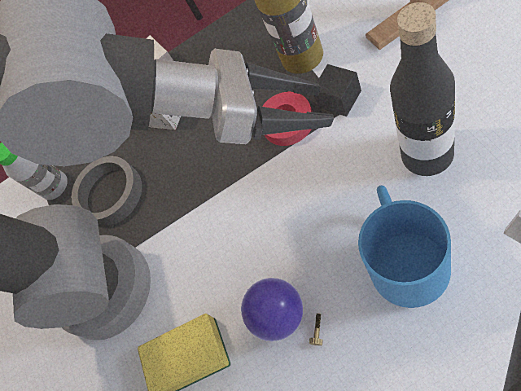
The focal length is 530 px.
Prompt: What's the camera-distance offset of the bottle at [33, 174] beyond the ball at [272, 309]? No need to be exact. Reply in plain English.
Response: My estimate is 18 centimetres.

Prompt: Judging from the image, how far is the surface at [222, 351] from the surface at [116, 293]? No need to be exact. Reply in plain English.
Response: The distance is about 15 centimetres.

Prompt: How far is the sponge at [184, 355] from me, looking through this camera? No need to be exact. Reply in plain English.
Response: Looks like 59 centimetres.

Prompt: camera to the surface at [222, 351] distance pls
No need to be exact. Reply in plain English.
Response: 59 centimetres from the camera.

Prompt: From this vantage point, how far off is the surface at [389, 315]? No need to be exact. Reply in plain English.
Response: It's 57 centimetres away.

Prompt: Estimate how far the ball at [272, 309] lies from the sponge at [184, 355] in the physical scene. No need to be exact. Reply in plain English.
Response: My estimate is 12 centimetres.

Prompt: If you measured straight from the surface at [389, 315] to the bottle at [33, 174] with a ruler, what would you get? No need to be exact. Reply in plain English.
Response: ~50 centimetres

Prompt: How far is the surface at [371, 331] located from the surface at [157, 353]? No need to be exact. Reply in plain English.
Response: ~24 centimetres

